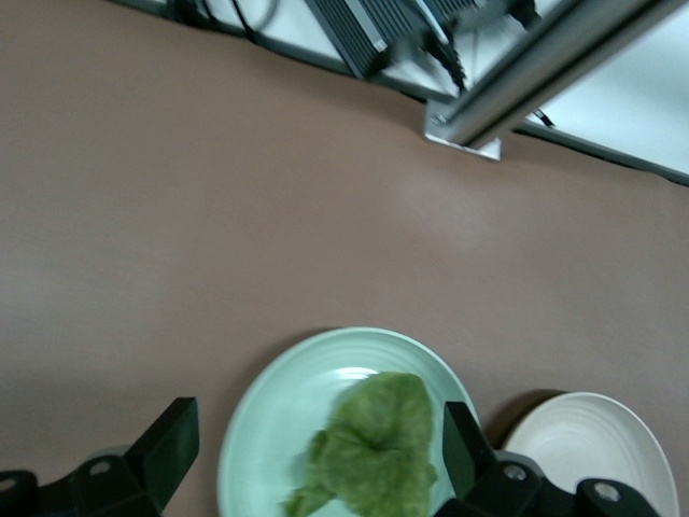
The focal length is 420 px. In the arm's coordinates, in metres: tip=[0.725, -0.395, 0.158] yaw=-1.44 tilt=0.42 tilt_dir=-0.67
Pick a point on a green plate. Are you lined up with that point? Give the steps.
Green plate: pixel (291, 399)
Where the gripper would land: (273, 389)
Gap right in the image ≈ 0.015 m
Gap up in the image ≈ -0.008 m
Image right, in the arm's axes = (cos(yaw), sin(yaw)) = (cos(-1.44), sin(-1.44)) = (0.130, -0.991)
Image up, in the arm's axes = (-sin(yaw), cos(yaw)) = (0.991, 0.130)
Move = gap right × image right + gap up × image up = 0.015 × (0.130, -0.991) + (-0.008) × (0.991, 0.130) = (-0.006, -0.016) m
New position = tip + move = (0.725, -0.395) + (-0.006, -0.016) = (0.719, -0.411) m
Distance to move = √((-0.006)² + (-0.016)²) = 0.017 m
Lined up (within 0.02 m)? 0.017 < 0.02, so yes
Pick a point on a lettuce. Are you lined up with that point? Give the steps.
Lettuce: pixel (369, 463)
Where the gripper would land: (273, 389)
Gap right in the image ≈ 0.072 m
Gap up in the image ≈ -0.056 m
Image right, in the arm's axes = (cos(yaw), sin(yaw)) = (cos(-1.44), sin(-1.44)) = (0.130, -0.991)
Image up, in the arm's axes = (-sin(yaw), cos(yaw)) = (0.991, 0.130)
Move = gap right × image right + gap up × image up = 0.072 × (0.130, -0.991) + (-0.056) × (0.991, 0.130) = (-0.046, -0.079) m
New position = tip + move = (0.725, -0.395) + (-0.046, -0.079) = (0.679, -0.474) m
Distance to move = √((-0.046)² + (-0.079)²) = 0.091 m
Lined up (within 0.02 m)? 0.091 ≥ 0.02, so no
